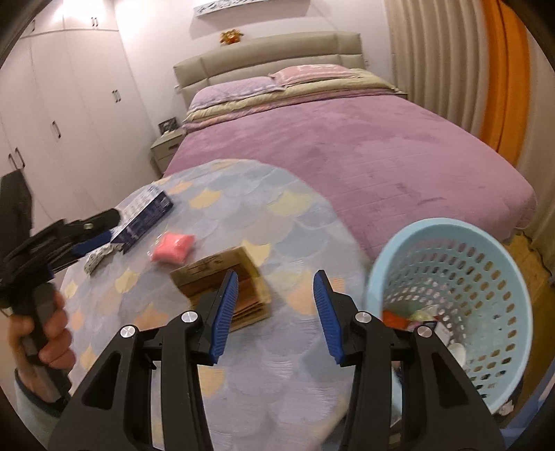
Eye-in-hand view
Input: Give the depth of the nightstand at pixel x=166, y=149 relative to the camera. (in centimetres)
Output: 180.8cm.
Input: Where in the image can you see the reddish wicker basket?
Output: I can't spot any reddish wicker basket.
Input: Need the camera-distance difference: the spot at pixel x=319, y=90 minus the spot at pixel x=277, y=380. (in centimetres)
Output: 115.7cm.
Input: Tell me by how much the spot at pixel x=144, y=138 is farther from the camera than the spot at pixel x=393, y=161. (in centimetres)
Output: 108.9cm.
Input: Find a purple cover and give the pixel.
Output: x=347, y=146
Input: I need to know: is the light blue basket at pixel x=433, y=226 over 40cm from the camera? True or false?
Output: False.
